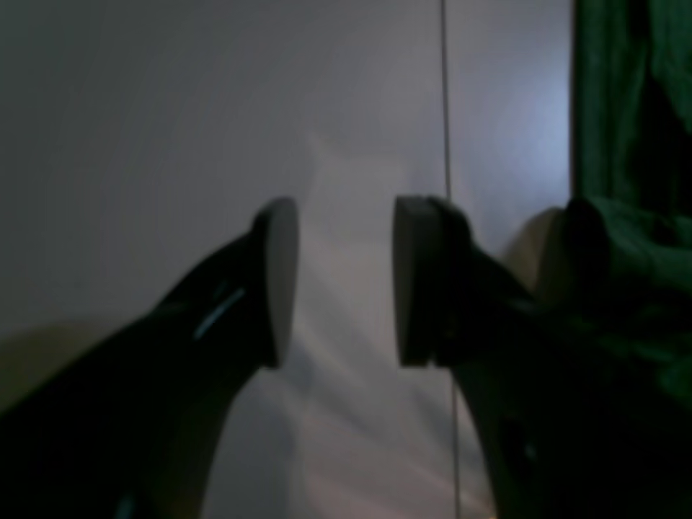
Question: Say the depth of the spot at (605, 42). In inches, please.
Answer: 7.6 in

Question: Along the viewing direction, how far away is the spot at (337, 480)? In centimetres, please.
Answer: 14.9 cm

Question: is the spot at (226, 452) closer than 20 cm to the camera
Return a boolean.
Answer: true

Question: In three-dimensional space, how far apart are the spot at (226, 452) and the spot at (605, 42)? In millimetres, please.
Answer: 255 mm

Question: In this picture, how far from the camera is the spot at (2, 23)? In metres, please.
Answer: 0.139 m

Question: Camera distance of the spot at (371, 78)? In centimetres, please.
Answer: 16.7 cm

